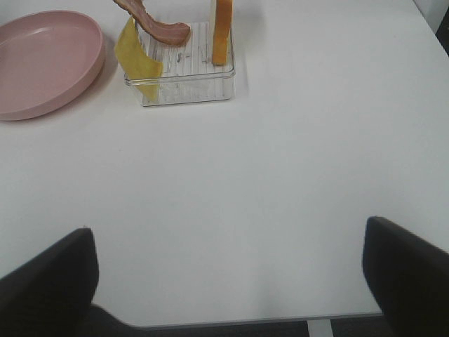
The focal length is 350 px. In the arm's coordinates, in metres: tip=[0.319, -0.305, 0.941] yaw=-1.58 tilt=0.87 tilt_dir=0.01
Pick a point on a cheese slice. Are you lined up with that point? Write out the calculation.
Cheese slice: at (220, 21)
Where the gripper would land if lowered vertically: (222, 308)
Offset right in the image ≈ -0.002 m
Offset up in the image ≈ 0.320 m
Image right, in the arm's axes = (cos(yaw), sin(yaw)) = (cos(-1.58), sin(-1.58)) = (-0.009, -1.000)
Image up, in the arm's axes = (-sin(yaw), cos(yaw)) = (1.000, -0.009)
Move = offset right · image right + offset up · image up = -0.002 · (-0.009, -1.000) + 0.320 · (1.000, -0.009) = (0.320, -0.001) m
Goal = tip + move = (0.319, -0.305) + (0.320, -0.001) = (0.639, -0.306) m
Distance to move = √(0.320² + (-0.001)²) = 0.320 m
Lined up (within 0.02 m)? 0.320 ≥ 0.02, so no
